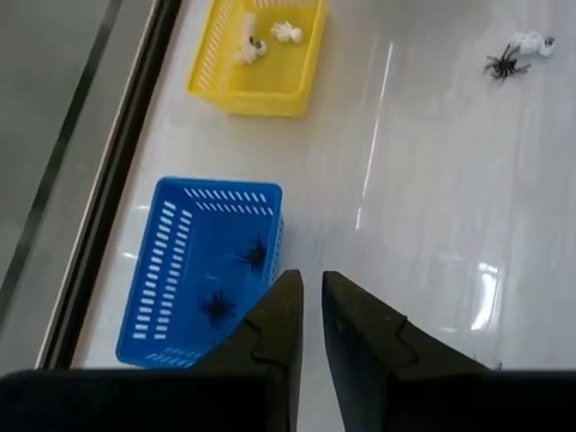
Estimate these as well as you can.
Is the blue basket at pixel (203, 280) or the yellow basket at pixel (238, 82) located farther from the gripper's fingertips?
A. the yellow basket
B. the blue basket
A

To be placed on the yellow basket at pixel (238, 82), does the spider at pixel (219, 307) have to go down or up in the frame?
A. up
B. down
A

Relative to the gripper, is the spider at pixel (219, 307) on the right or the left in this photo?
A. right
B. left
B

